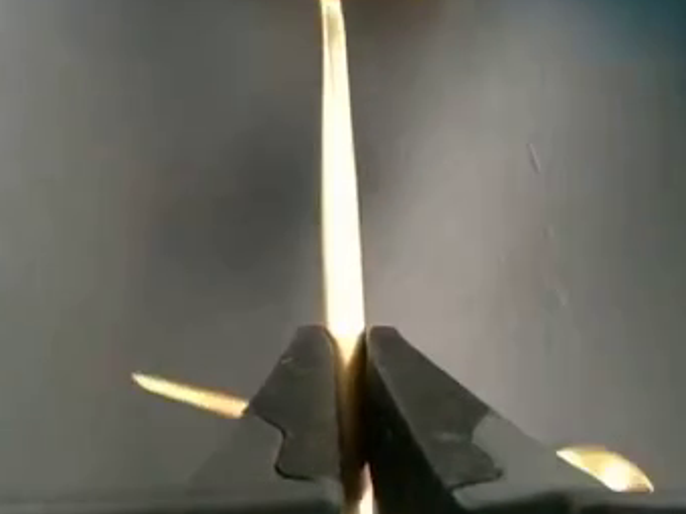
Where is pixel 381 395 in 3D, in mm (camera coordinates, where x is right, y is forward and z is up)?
(5, 84, -17)

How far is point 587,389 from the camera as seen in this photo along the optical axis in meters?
0.241

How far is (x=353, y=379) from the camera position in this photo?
3.63 inches

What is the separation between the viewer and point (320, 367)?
3.48 inches

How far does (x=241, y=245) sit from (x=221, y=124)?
0.051 metres

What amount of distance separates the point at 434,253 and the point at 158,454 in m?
0.122

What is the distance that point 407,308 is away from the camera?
24.2 cm

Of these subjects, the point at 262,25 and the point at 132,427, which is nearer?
the point at 132,427

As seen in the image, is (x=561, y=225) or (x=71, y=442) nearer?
(x=71, y=442)

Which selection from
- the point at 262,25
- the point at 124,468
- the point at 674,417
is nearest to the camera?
the point at 124,468

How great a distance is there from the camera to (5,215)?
0.774 feet

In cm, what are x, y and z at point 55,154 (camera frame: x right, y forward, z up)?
(-11.1, 24.5, 3.9)

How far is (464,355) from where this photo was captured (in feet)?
0.786

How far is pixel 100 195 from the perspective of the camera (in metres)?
0.242

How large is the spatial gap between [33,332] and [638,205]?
231mm

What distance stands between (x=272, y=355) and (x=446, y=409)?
16.0 cm

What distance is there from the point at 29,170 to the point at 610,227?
0.223m

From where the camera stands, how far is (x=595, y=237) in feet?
0.849

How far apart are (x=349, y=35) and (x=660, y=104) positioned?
12.9 cm

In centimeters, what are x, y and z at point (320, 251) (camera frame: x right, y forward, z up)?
(-0.9, 24.5, 0.2)

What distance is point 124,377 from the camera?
0.733ft

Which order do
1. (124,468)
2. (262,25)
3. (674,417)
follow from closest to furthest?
(124,468)
(674,417)
(262,25)

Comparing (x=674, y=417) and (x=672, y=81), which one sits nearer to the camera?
(x=674, y=417)
